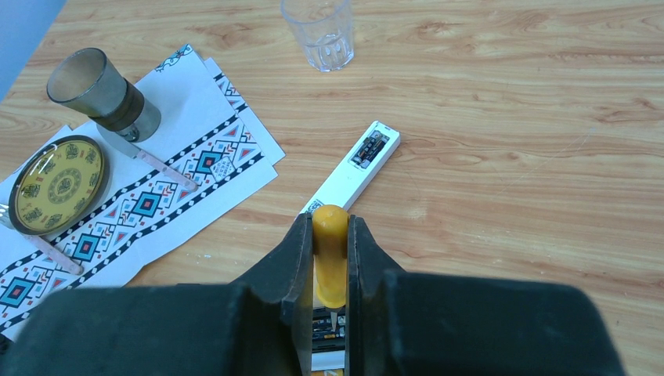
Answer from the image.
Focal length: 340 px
What's the range from the camera to the point at (344, 59), in centimeters? Answer in JSON.

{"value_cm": 44.1}

Are the camera and the point at (659, 157) separated by more than 52cm? Answer in JSON.

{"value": false}

Measure how far the point at (659, 157) and the point at (593, 56) are from each other. (in centimeters) Answer in JSON.

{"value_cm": 13.1}

What's the camera's distance to the point at (354, 90), in centimeters? Answer in JSON.

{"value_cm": 43.2}

Which one is less deep in the scene, the point at (334, 228) or the point at (593, 56)? Answer in JSON.

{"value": "point at (334, 228)"}

Estimate the distance from the camera to the point at (51, 178). (in centimeters) Answer in JSON.

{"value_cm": 48.5}

How far do you reckon the point at (354, 90) is from the point at (51, 178), in centimeters? Answer in JSON.

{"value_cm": 45.5}

What is the distance between the point at (344, 59) and the point at (60, 254), measured point to point, in centimeters? Answer in JSON.

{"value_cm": 44.3}

